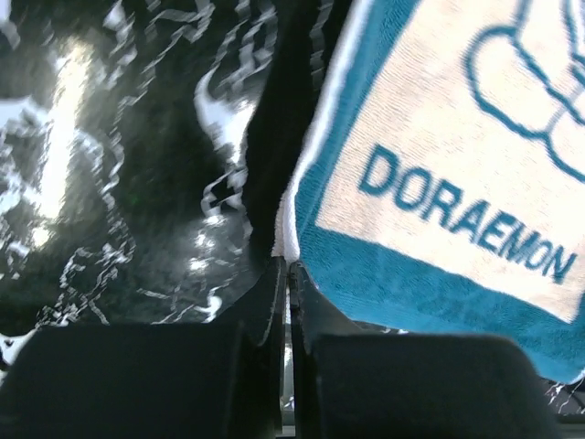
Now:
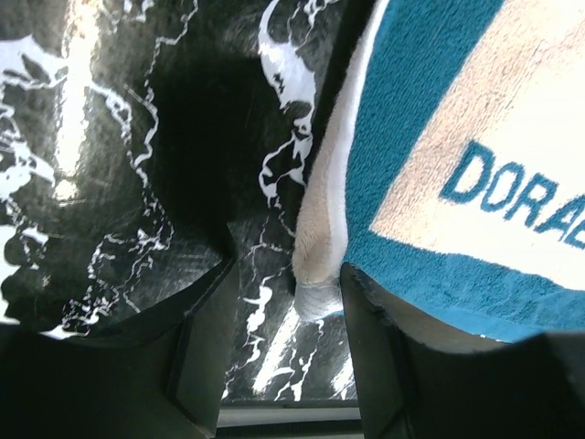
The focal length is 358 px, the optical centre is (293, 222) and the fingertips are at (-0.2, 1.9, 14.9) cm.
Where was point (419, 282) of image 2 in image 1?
[356, 272]
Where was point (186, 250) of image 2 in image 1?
[145, 262]
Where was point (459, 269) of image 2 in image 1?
[389, 262]
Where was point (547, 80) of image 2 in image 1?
[435, 101]
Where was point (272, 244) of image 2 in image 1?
[218, 258]
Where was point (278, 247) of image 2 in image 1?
[223, 261]
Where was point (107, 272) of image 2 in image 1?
[77, 281]
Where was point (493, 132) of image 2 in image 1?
[394, 138]
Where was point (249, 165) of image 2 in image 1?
[194, 193]
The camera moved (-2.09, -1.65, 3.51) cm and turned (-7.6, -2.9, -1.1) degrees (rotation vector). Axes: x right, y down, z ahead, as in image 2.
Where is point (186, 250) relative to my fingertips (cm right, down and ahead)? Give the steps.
In image 1: (145, 262)
Lens distortion: small
Corrected for the turn = (145, 262) rotated by (7.6, 2.9, 1.1) degrees = (166, 211)
Parallax in y = 211 - 250 = -39 px
Pixels from centre = 211 - 222 = -11 px
Depth = (focal length × move down - pixels from centre × move ahead) / parallax = (358 × (-1.65) - (-11) × 3.51) / (-39) = (-590.7 - (-38.61)) / (-39) = -552.09 / (-39) = 14.2 cm
Right of the camera = (x - centre x) × depth / focal length = (186 - 293) × 14.2 / 358 = -4.2 cm
Down from the camera = (y - centre y) × depth / focal length = (250 - 222) × 14.2 / 358 = 1.1 cm
Offset = (right, down, depth) - fingertips = (-4.2, 1.1, 14.2) - (-0.2, 1.9, 14.9) = (-4.0, -0.8, -0.7) cm
Is that point where the fingertips would close? maybe
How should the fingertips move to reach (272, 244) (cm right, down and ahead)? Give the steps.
In image 1: (218, 258)
Lens distortion: small
Corrected for the turn = (218, 258) rotated by (7.6, 2.9, 1.1) degrees = (237, 209)
Parallax in x = 237 - 272 = -35 px
Pixels from centre = 237 - 293 = -56 px
Depth = (focal length × move right - pixels from centre × move ahead) / parallax = (358 × (-2.09) - (-56) × 3.51) / (-35) = (-748.22 - (-196.56)) / (-35) = -551.66 / (-35) = 15.8 cm
Right of the camera = (x - centre x) × depth / focal length = (272 - 293) × 15.8 / 358 = -0.9 cm
Down from the camera = (y - centre y) × depth / focal length = (244 - 222) × 15.8 / 358 = 1.0 cm
Offset = (right, down, depth) - fingertips = (-0.9, 1.0, 15.8) - (-0.2, 1.9, 14.9) = (-0.7, -0.9, 0.9) cm
Is that point where the fingertips would close? maybe
